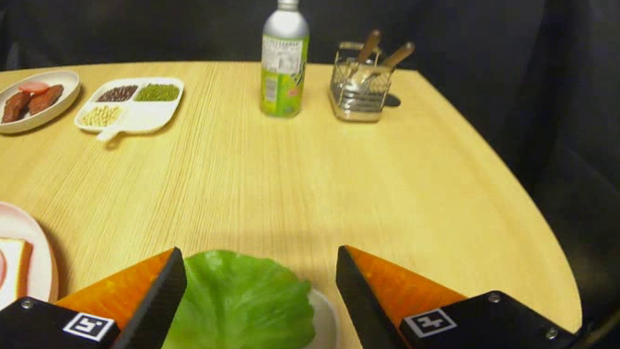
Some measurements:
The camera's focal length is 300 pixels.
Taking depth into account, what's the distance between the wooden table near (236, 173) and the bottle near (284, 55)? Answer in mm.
179
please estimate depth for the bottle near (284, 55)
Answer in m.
0.350
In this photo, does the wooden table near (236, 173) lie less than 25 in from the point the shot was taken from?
yes
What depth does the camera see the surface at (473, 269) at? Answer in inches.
10.5
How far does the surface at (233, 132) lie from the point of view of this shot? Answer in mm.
389
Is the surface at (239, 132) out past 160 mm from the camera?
yes
